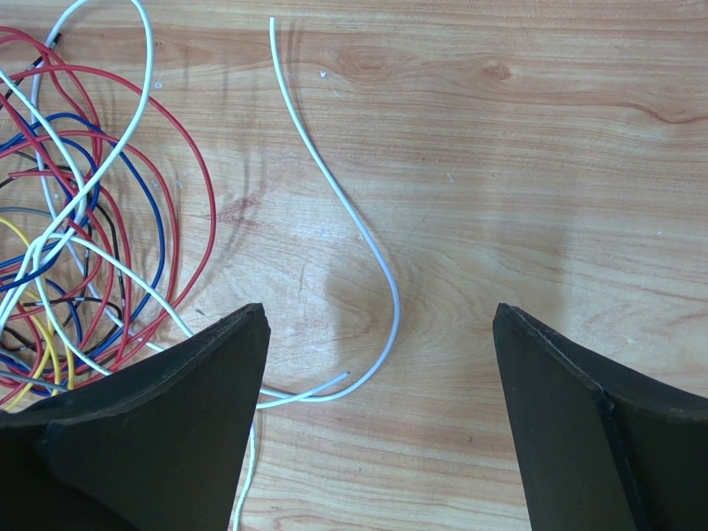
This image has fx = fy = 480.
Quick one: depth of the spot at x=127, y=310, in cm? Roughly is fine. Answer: 19
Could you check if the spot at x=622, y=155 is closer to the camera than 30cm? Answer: Yes
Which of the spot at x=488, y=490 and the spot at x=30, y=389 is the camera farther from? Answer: spot at x=30, y=389
